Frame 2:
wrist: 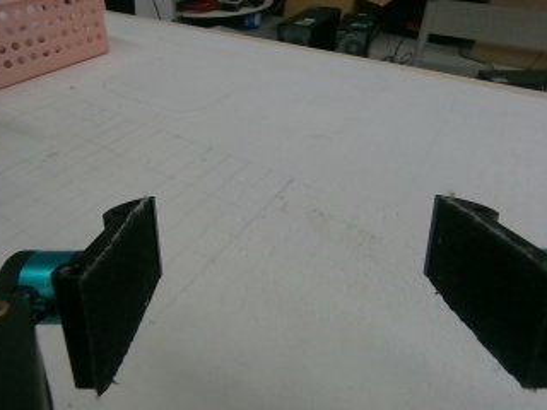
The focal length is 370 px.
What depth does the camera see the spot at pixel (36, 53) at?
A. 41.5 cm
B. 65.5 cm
A.
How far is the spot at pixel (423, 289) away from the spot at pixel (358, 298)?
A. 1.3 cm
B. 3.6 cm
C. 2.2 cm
B.
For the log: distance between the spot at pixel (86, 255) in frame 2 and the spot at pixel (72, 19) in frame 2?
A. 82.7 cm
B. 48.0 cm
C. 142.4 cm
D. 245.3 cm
B.
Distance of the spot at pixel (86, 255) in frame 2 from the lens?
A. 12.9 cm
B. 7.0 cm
B.
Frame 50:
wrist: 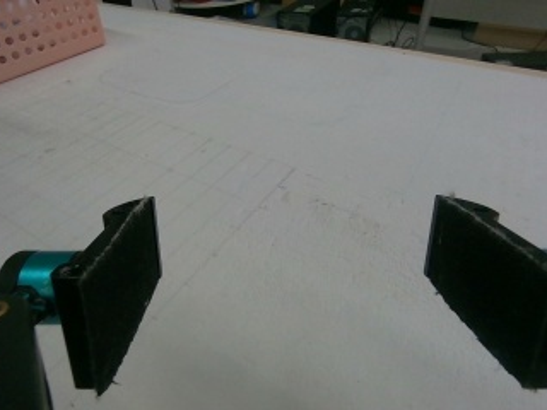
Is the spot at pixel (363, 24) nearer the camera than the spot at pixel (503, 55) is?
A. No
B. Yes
B.
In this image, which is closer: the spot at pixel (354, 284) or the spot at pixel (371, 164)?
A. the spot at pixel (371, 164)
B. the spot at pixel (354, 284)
B.
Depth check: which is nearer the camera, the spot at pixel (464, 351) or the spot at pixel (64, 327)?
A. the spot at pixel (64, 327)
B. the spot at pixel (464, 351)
A.
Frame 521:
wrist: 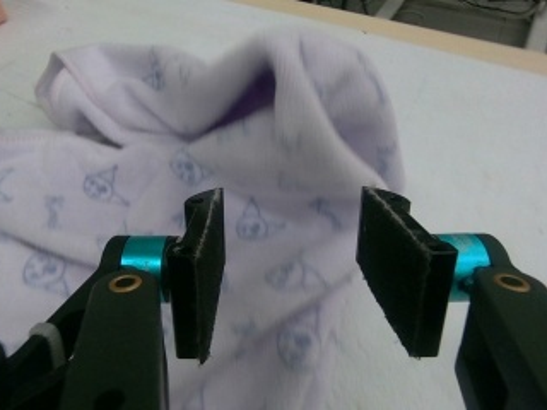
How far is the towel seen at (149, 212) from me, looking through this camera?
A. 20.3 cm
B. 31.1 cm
A.
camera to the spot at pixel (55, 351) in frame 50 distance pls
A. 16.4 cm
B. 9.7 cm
A.
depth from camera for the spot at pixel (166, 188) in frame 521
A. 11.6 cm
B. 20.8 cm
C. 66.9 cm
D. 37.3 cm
B.
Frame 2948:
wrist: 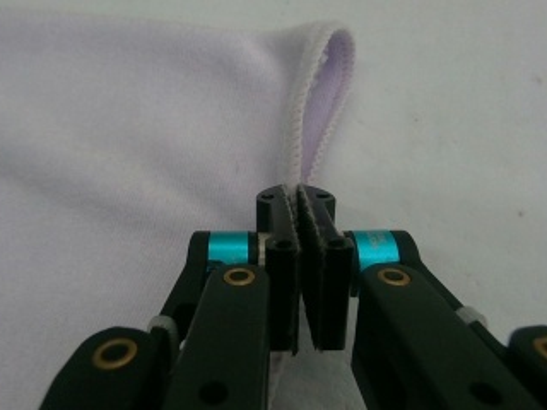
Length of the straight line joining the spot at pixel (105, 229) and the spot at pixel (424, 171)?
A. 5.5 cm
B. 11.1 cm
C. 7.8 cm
B.
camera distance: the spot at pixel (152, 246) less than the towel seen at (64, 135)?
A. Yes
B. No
A.
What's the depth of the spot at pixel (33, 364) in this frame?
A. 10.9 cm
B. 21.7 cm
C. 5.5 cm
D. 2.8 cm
A.
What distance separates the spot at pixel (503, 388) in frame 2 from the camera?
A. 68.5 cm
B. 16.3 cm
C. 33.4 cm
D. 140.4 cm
B.
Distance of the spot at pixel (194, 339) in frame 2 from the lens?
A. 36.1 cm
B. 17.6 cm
B.
